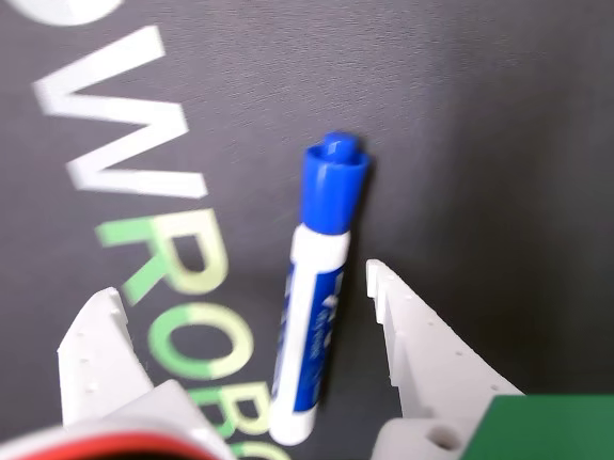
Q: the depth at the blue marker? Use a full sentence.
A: The camera sees the blue marker at a depth of 118 millimeters.
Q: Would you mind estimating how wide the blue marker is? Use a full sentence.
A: To grasp the blue marker, the gripper must open about 17 millimeters.
